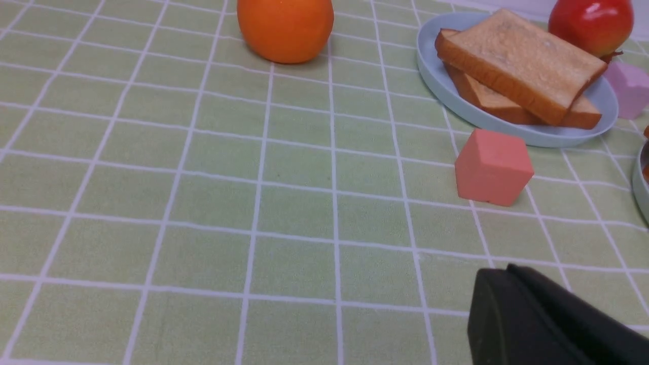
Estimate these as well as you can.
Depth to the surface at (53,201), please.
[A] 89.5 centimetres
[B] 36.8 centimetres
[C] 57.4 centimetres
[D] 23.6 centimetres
D
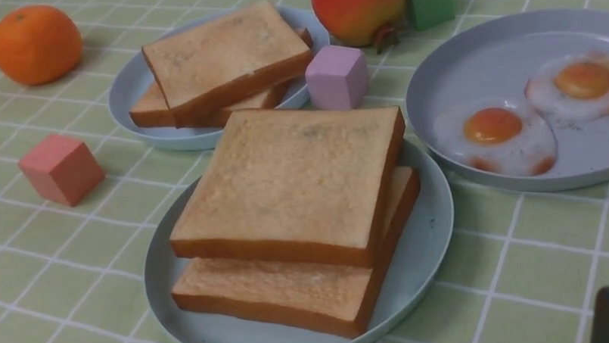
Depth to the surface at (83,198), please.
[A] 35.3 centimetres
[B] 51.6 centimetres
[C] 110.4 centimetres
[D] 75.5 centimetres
B
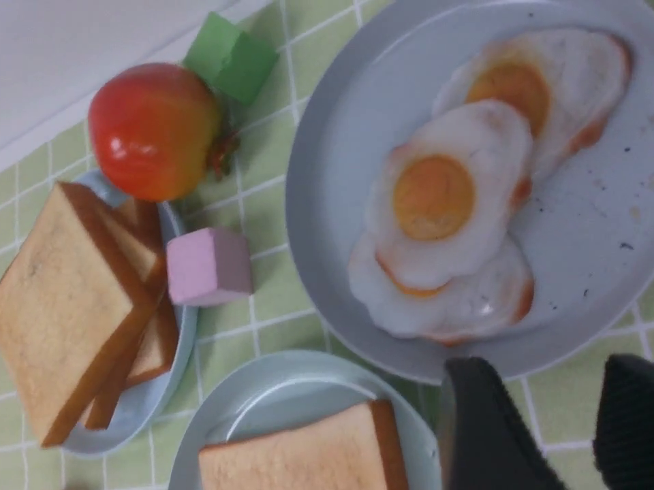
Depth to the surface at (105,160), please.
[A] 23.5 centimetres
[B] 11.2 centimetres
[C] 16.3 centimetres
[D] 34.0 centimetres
D
